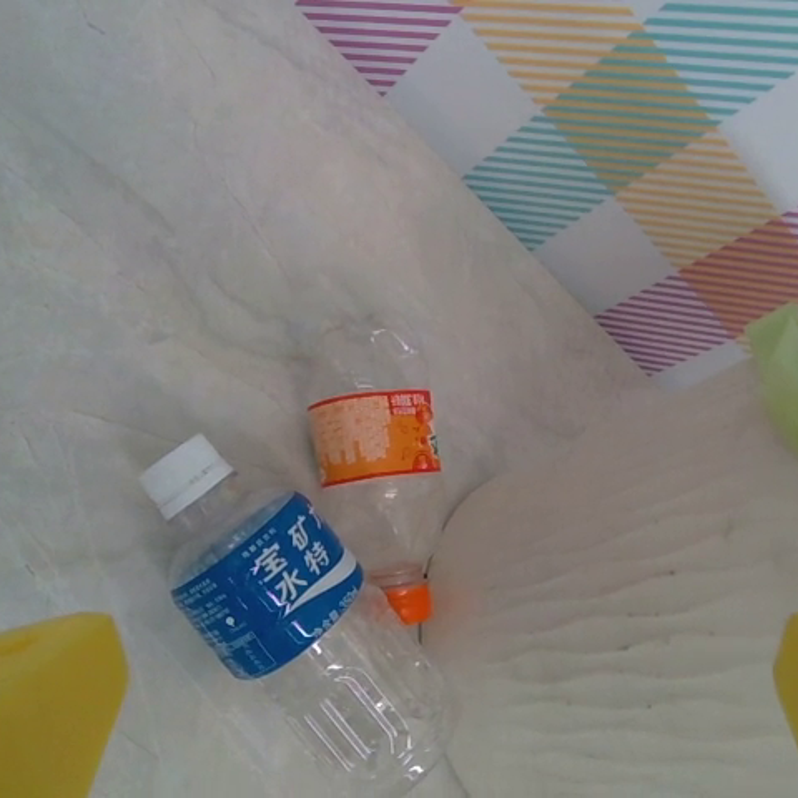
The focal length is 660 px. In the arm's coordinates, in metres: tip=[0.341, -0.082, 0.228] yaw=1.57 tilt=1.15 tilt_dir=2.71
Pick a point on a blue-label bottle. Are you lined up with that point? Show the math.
Blue-label bottle: at (266, 584)
Going straight down, the gripper lands at: (41, 721)
Error right in the image: about 0.046 m
Error up in the image: about 0.044 m
Image right, in the arm's axes = (cos(yaw), sin(yaw)) = (cos(1.57), sin(1.57)) = (0.001, 1.000)
Image up, in the arm's axes = (-sin(yaw), cos(yaw)) = (-1.000, 0.001)
Move = error right * image right + error up * image up = 0.046 * (0.001, 1.000) + 0.044 * (-1.000, 0.001) = (-0.044, 0.046) m
Target = tip + move = (0.341, -0.082) + (-0.044, 0.046) = (0.297, -0.036) m
Length of the move = sqrt((-0.044)^2 + 0.046^2) = 0.064 m
Lined up (within 0.02 m)? 0.064 >= 0.02, so no
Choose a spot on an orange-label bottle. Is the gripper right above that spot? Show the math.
Orange-label bottle: at (373, 436)
Going straight down, the gripper lands at: (41, 721)
Error right in the image: about 0.096 m
Error up in the image: about 0.124 m
Image right, in the arm's axes = (cos(yaw), sin(yaw)) = (cos(1.57), sin(1.57)) = (0.001, 1.000)
Image up, in the arm's axes = (-sin(yaw), cos(yaw)) = (-1.000, 0.001)
Move = error right * image right + error up * image up = 0.096 * (0.001, 1.000) + 0.124 * (-1.000, 0.001) = (-0.124, 0.096) m
Target = tip + move = (0.341, -0.082) + (-0.124, 0.096) = (0.217, 0.014) m
Length of the move = sqrt((-0.124)^2 + 0.096^2) = 0.157 m
Lined up (within 0.02 m)? 0.157 >= 0.02, so no
